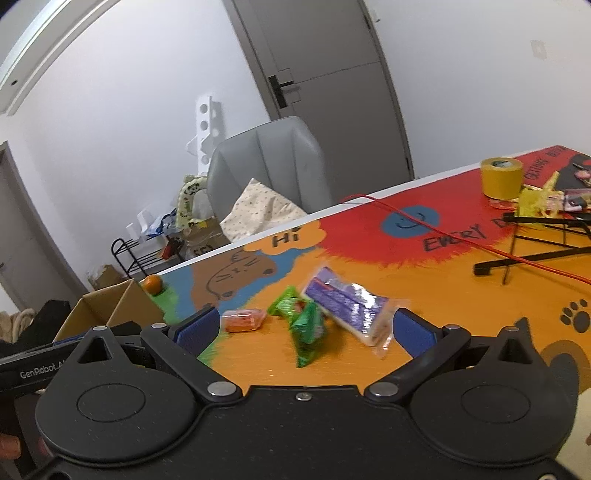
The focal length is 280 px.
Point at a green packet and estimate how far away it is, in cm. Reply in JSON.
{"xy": [304, 326], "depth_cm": 25.9}
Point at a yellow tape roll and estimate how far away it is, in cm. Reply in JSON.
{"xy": [501, 176], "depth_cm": 34.6}
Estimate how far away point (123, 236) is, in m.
2.09
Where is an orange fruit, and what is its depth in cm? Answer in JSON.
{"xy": [152, 284], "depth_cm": 49.4}
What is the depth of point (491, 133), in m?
0.83
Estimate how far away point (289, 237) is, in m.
0.51
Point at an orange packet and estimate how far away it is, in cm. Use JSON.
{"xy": [243, 319], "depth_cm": 32.8}
